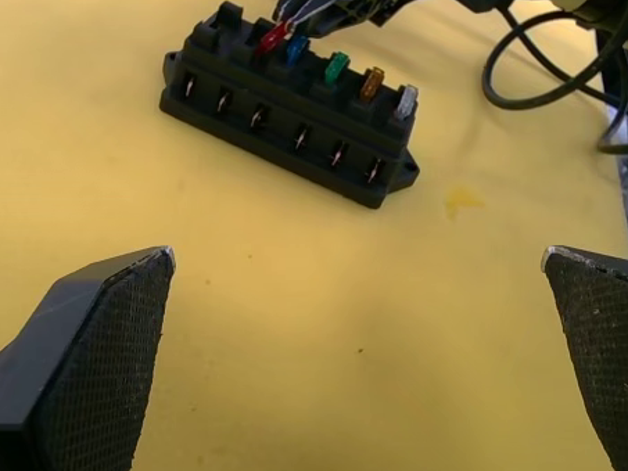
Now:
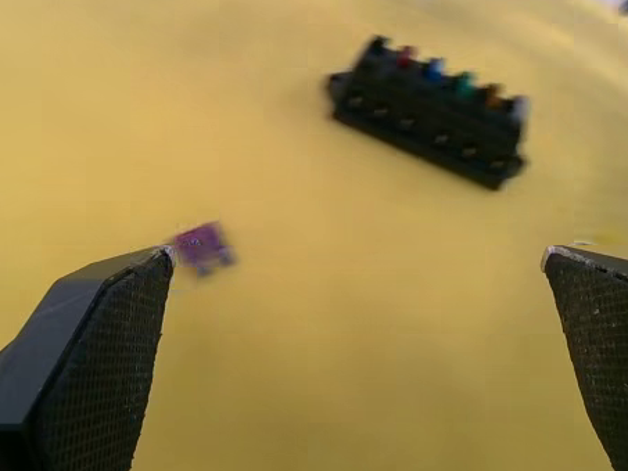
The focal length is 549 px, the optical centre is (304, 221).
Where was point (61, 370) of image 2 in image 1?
on the gripper
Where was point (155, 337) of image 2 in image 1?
on the gripper
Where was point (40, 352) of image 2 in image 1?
on the gripper
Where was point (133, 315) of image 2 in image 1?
on the gripper
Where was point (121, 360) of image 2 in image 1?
on the gripper
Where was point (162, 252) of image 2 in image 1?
on the gripper
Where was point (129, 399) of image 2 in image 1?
on the gripper
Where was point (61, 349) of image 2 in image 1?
on the gripper
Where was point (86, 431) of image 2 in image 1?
on the gripper
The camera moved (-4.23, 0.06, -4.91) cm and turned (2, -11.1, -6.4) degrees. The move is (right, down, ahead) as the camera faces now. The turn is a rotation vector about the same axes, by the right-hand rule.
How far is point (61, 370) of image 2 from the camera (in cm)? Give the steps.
Match in image 1: it moves with the camera, so can't triangulate
Estimated depth ~ 6.2 cm
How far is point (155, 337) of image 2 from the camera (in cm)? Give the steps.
Match in image 1: it moves with the camera, so can't triangulate
Estimated depth ~ 9.4 cm
